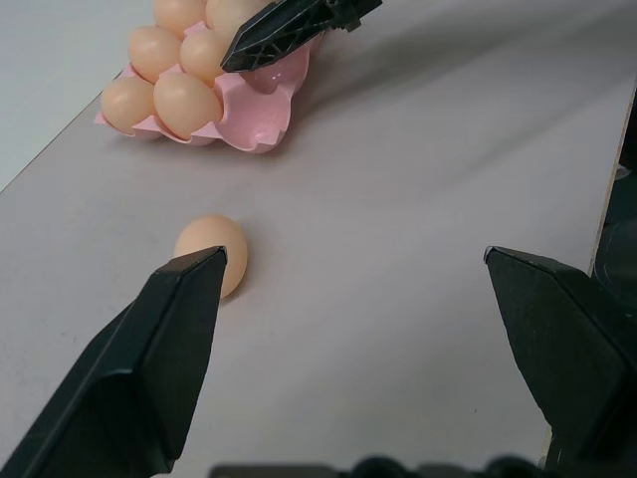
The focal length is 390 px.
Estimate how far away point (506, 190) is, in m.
0.227
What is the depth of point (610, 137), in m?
0.236
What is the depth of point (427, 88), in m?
0.274
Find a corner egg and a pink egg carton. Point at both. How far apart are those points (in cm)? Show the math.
Corner egg: at (186, 105), depth ≈ 24.6 cm
Pink egg carton: at (253, 124), depth ≈ 26.6 cm
Offset in the image plane ≈ 3.9 cm
Depth offset = 26.6 − 24.6 = 2.0 cm
Straight-line distance = √(offset in the image plane² + depth offset²) = √(3.9² + 2.0²) = 4.4 cm
